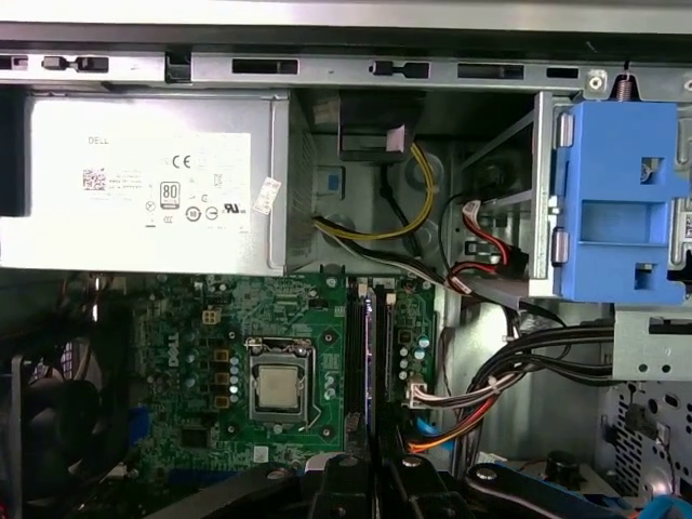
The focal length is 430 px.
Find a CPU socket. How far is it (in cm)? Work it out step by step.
Pixel: (282, 364)
Edges: (277, 422), (279, 339)
Apparent size = √((279 - 277)² + (422 - 339)²) = 83 px
Real size ≈ 6.4 cm
Depth = focal length × real size / apparent size = 430 × 6.4 / 83 = 33.2 cm
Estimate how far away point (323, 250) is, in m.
0.339
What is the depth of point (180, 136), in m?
0.185
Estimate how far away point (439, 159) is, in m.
0.328
